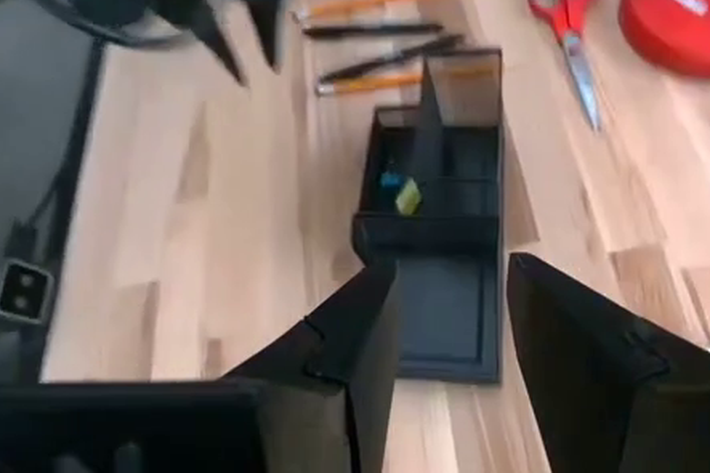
Is the dark pen @ [327, 79] found on the right side of the jaws from the camera's view? Format: JSON -> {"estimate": false}
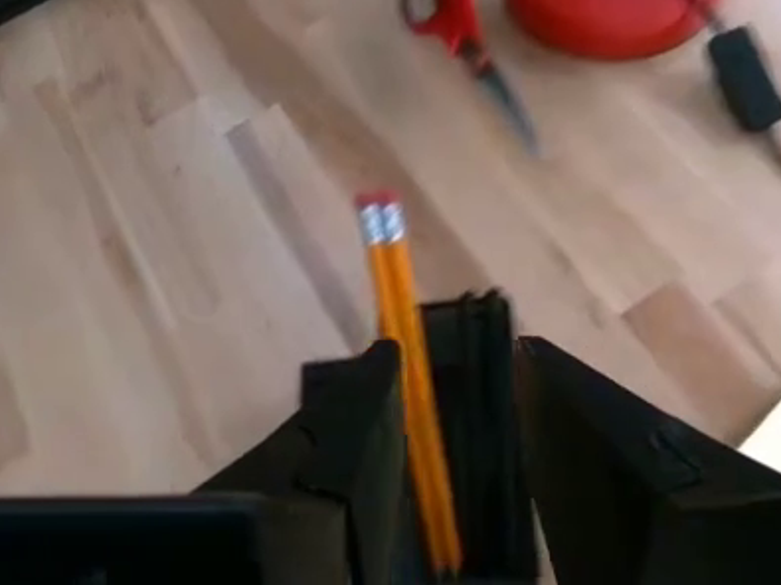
Is the pencil @ [372, 216] found on the right side of the jaws from the camera's view? Format: JSON -> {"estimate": false}
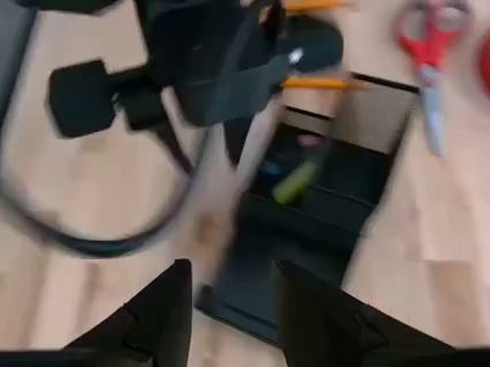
Is the red-handled scissors @ [433, 21] found on the right side of the jaws from the camera's view? Format: JSON -> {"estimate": true}
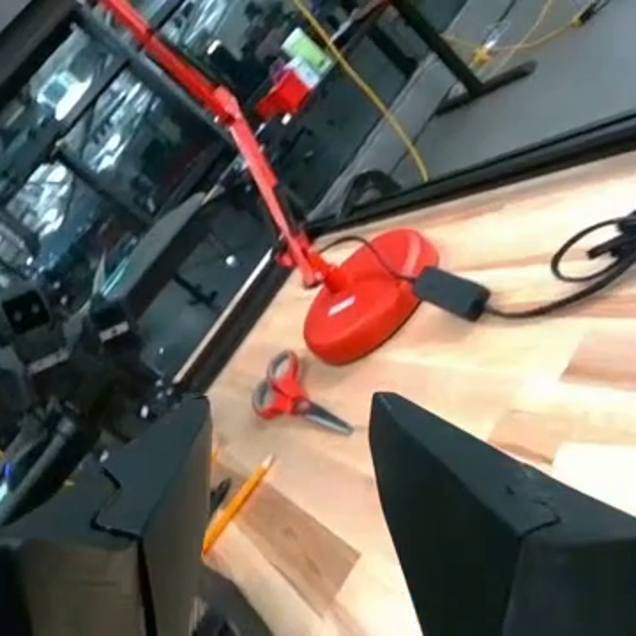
Is the red desk lamp @ [366, 301] found on the right side of the jaws from the camera's view? Format: JSON -> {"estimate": true}
